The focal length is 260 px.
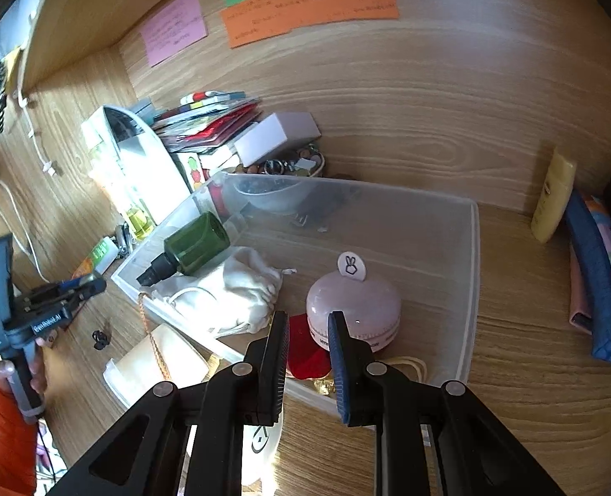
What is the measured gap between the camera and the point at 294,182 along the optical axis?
229mm

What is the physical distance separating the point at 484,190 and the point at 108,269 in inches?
21.44

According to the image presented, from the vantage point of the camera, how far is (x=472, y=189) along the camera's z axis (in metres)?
0.253

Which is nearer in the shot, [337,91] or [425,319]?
[425,319]

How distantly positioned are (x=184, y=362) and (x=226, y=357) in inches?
2.36

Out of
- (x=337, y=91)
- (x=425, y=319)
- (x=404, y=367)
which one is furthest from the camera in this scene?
(x=337, y=91)

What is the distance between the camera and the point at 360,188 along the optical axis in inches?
7.90

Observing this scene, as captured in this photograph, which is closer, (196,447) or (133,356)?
(196,447)

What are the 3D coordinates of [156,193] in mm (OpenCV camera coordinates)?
(-215, -80, 323)

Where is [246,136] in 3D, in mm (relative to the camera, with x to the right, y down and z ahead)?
(-65, -125, 264)

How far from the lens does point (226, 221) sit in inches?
11.56

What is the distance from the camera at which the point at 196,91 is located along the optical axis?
31.8 cm

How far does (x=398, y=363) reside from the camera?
15.8cm

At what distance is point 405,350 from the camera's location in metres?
0.167

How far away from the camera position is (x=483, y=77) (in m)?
0.163

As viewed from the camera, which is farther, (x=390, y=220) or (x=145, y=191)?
(x=145, y=191)

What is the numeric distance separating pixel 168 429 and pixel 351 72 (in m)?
0.309

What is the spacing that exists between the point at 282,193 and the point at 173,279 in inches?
5.25

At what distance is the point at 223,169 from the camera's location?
279mm

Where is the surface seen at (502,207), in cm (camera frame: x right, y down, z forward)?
(24.0, -5.1, 24.5)

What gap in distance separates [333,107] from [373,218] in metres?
0.150

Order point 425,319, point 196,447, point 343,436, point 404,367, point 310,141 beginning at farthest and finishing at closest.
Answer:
point 310,141, point 425,319, point 404,367, point 343,436, point 196,447

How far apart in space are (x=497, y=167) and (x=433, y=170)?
0.080 meters
